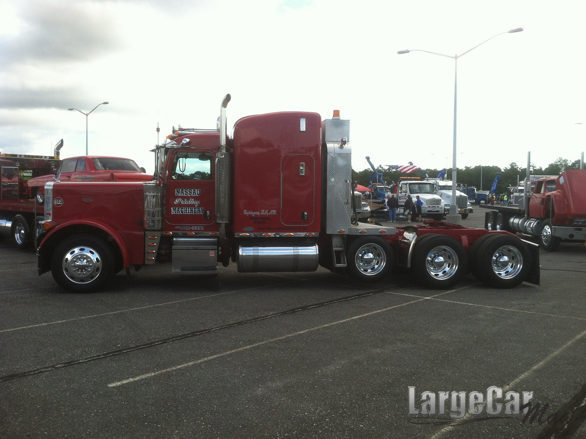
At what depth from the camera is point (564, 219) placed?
49.5 feet

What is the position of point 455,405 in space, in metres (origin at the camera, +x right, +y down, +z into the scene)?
(1.34, 1.53, 4.33)

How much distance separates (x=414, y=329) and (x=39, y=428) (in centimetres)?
442

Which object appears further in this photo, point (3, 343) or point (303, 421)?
point (3, 343)

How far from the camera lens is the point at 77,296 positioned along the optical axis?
8.67 m

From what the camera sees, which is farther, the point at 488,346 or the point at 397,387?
the point at 488,346

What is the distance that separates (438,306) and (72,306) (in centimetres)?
559

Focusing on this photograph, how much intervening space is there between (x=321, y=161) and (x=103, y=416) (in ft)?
21.1

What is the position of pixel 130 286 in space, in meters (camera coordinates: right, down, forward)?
(-2.99, 1.24, 9.72)

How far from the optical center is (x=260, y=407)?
13.9ft

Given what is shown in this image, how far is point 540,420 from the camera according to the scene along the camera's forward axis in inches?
159

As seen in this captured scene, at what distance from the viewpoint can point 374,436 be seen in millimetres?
3767

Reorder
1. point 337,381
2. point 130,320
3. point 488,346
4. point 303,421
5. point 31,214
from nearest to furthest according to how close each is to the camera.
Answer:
point 303,421 < point 337,381 < point 488,346 < point 130,320 < point 31,214

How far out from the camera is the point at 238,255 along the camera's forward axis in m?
9.36

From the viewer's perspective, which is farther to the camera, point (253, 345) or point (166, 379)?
point (253, 345)

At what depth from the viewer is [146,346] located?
19.5 feet

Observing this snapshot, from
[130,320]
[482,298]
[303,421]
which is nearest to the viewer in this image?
[303,421]

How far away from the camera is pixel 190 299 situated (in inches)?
339

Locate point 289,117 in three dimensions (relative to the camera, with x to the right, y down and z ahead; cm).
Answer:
(-7, -181, 930)

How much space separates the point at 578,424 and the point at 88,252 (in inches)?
297

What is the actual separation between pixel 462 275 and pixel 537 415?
556 cm

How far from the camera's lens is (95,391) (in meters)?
4.59

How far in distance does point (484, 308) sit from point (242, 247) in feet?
13.7
